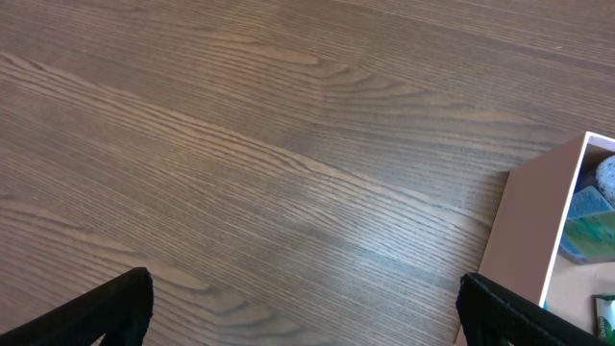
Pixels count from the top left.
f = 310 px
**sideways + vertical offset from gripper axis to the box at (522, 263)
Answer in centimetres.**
right by 16.2 centimetres; down by 9.2 centimetres

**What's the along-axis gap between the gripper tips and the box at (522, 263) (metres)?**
about 0.110 metres

